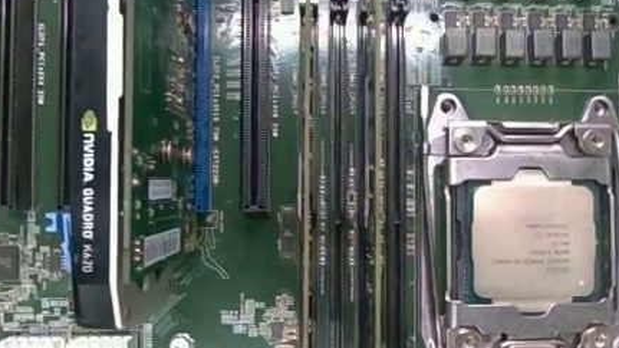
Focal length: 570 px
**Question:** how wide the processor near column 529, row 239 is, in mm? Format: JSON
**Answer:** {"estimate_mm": 44}

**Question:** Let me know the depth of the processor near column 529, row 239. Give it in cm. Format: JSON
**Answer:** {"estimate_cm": 19.6}

